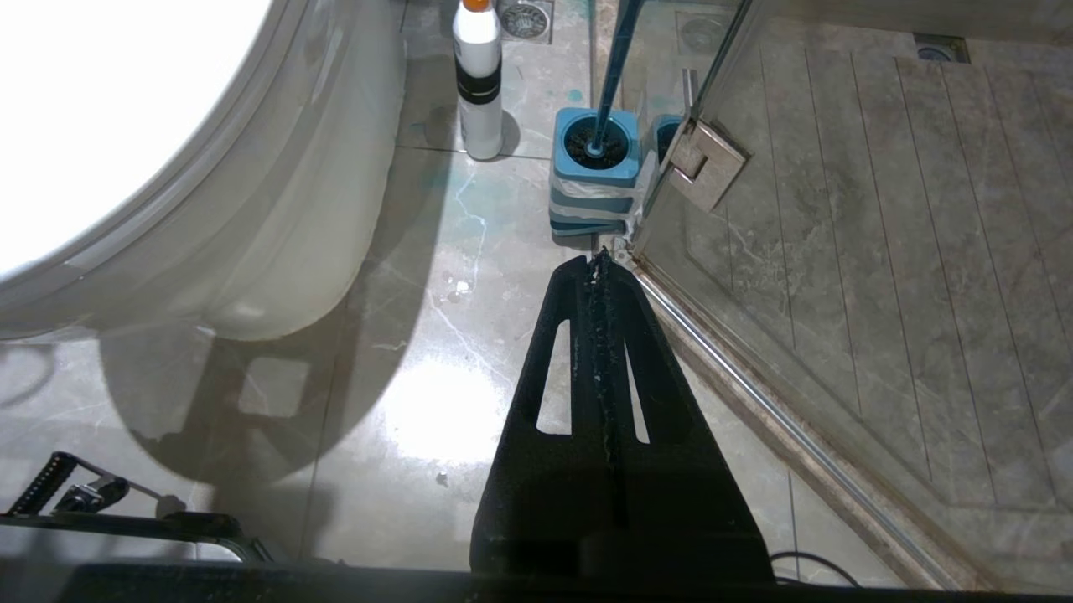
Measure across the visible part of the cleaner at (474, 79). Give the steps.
Physical span ~ 5.4 cm
Edges: (457, 80), (500, 79)
Span in pixels = sqrt((500 - 457)**2 + (80 - 79)**2) = 43 px
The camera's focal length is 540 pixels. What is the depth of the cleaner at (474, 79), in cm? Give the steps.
Depth = focal length * physical span / span in pixels = 540 * 5.4 / 43 = 67.8 cm
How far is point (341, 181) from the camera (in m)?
0.648
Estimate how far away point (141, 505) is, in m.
0.638
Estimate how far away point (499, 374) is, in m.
0.707
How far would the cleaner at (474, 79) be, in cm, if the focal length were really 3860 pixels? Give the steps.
Depth = focal length * physical span / span in pixels = 3860 * 5.4 / 43 = 484.7 cm
